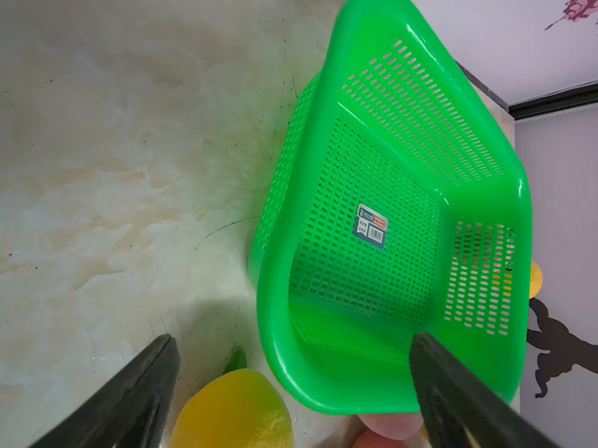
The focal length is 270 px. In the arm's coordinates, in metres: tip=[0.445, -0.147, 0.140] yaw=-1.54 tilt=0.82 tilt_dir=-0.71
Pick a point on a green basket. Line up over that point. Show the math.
Green basket: pixel (344, 52)
Where the gripper would land: (191, 289)
Gap right in the picture ≈ 0.054 m
Gap up in the picture ≈ 0.137 m
Picture right, in the arm's axes = (cos(yaw), sin(yaw)) = (cos(-1.54), sin(-1.54)) = (0.031, -1.000)
Picture up, in the arm's axes = (-sin(yaw), cos(yaw)) = (1.000, 0.031)
Move = gap right × picture right + gap up × picture up = 0.054 × (0.031, -1.000) + 0.137 × (1.000, 0.031) = (0.139, -0.050) m
Goal = tip + move = (0.445, -0.147) + (0.139, -0.050) = (0.584, -0.197) m
Length of the move = √(0.139² + (-0.050)²) = 0.148 m
Lined up before moving (within 0.02 m)? 0.148 ≥ 0.02, so no
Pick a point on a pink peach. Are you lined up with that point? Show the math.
Pink peach: pixel (390, 425)
Where the gripper would land: (191, 289)
Gap right in the picture ≈ 0.161 m
Gap up in the picture ≈ -0.121 m
Picture right, in the arm's axes = (cos(yaw), sin(yaw)) = (cos(-1.54), sin(-1.54)) = (0.031, -1.000)
Picture up, in the arm's axes = (-sin(yaw), cos(yaw)) = (1.000, 0.031)
Move = gap right × picture right + gap up × picture up = 0.161 × (0.031, -1.000) + (-0.121) × (1.000, 0.031) = (-0.116, -0.165) m
Goal = tip + move = (0.445, -0.147) + (-0.116, -0.165) = (0.329, -0.312) m
Length of the move = √((-0.116)² + (-0.165)²) = 0.202 m
Lined up (within 0.02 m)? 0.202 ≥ 0.02, so no
